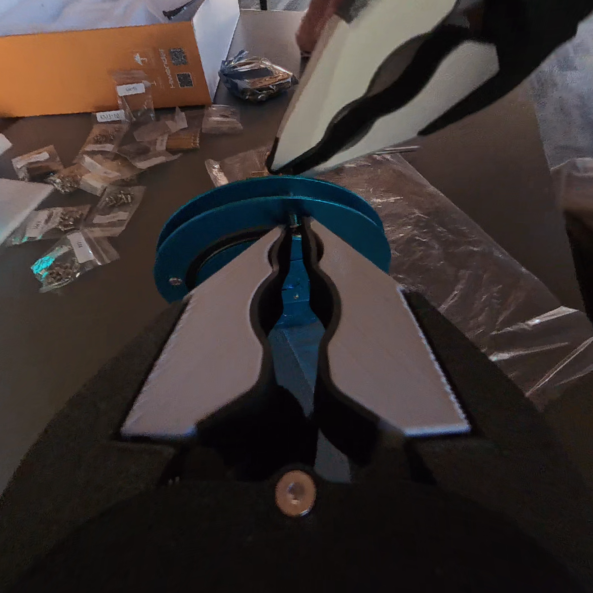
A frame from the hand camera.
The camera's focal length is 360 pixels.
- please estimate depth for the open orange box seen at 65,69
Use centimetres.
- 37.2cm
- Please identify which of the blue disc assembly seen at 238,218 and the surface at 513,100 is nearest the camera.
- the blue disc assembly seen at 238,218
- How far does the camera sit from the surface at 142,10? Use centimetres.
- 44.4cm
